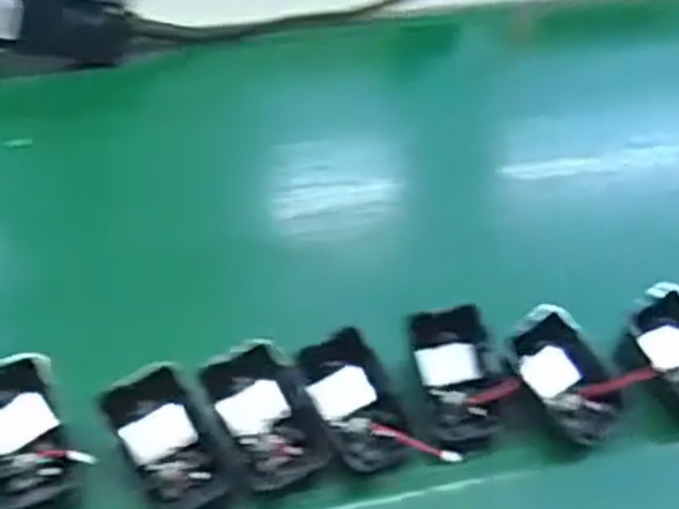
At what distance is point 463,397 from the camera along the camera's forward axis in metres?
0.456

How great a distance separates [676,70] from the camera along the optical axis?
3.080ft

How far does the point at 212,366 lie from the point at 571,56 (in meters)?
0.665

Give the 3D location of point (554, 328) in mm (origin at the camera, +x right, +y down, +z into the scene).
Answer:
(113, 39, 463)

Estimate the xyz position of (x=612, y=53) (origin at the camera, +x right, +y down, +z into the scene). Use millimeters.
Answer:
(290, -212, 950)

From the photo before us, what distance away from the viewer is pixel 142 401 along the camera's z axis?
1.414 feet

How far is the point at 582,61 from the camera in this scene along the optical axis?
0.960 metres

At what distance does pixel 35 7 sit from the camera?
0.619 m

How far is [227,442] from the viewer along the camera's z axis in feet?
1.402

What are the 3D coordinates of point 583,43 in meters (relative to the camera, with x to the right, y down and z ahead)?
(0.260, -0.222, 0.952)

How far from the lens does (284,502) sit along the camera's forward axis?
1.469 ft

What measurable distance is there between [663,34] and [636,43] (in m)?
0.031

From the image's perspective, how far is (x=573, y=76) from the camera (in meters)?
0.968

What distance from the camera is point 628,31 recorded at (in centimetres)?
93.3

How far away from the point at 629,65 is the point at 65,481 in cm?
74.8
